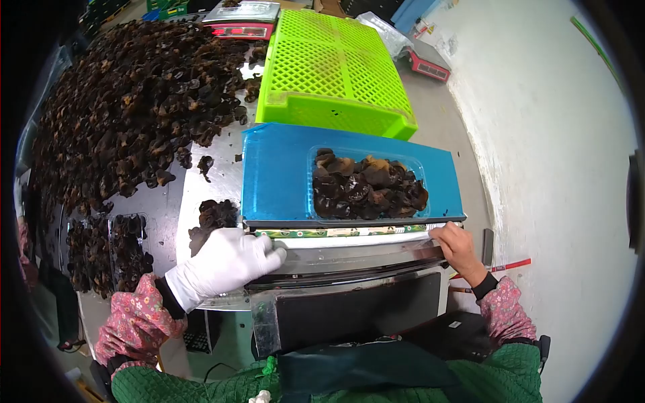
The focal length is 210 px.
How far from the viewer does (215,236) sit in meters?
0.226

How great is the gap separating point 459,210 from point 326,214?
35.1 cm

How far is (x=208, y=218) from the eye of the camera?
388 mm

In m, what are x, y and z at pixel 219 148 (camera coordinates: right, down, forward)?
(-0.283, -0.139, 0.472)

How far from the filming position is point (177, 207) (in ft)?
1.291

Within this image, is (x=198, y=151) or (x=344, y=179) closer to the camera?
(x=344, y=179)

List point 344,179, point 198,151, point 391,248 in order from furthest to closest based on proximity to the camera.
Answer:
1. point 198,151
2. point 391,248
3. point 344,179

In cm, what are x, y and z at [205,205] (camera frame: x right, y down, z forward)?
(-27.3, 0.9, 40.2)

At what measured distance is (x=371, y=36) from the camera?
55.1cm

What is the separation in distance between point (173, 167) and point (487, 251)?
45.94 inches

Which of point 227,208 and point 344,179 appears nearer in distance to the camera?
point 344,179

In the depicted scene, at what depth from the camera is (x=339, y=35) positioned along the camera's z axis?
19.16 inches

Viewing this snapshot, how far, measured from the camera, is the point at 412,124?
1.483 feet

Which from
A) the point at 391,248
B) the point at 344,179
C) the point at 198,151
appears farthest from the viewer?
the point at 198,151

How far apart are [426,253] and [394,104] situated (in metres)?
0.367

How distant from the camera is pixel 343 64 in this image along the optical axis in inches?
17.51

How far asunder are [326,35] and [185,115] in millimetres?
464

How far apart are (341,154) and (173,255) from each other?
0.433 metres

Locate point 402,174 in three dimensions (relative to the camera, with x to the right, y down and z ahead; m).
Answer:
(0.129, -0.047, 0.346)

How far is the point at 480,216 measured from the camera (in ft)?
2.443

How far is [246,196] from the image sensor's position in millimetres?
302

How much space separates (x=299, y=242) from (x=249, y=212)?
8.9 cm
